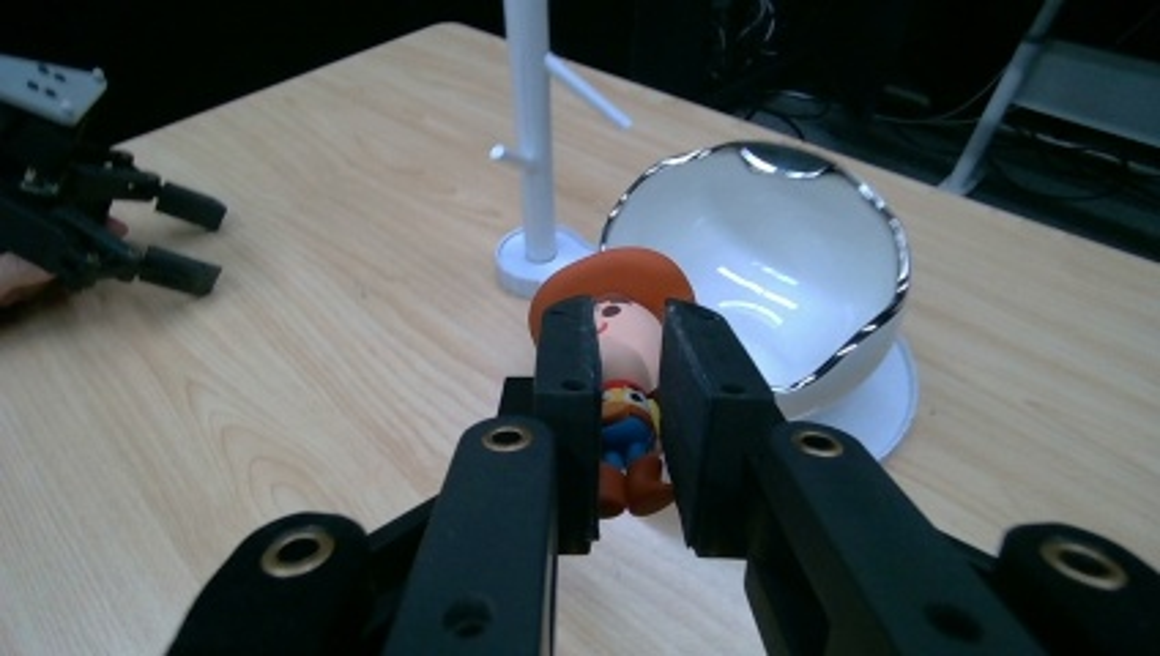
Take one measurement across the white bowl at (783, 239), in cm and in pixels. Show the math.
True size ≈ 12.8 cm
Edges: (673, 160), (885, 353)
Size in the image = √((885 − 673)² + (353 − 160)²) = 287 px
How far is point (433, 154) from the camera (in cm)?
49.6
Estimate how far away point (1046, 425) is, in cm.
30.0
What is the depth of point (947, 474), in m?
0.28
